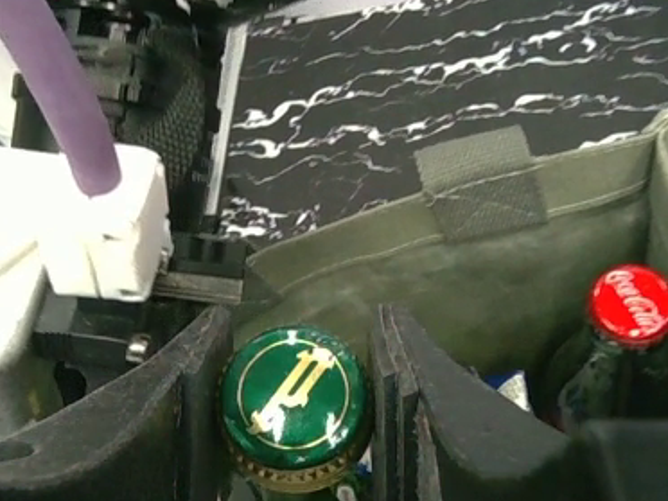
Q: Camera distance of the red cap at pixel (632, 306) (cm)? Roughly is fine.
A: 22cm
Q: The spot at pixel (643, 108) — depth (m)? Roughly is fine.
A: 0.58m
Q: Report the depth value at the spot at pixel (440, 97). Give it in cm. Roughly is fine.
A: 64cm
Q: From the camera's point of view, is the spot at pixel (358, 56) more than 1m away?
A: Nope
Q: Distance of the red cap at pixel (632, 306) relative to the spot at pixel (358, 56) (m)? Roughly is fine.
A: 0.52m
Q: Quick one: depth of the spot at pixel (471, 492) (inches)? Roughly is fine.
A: 2in
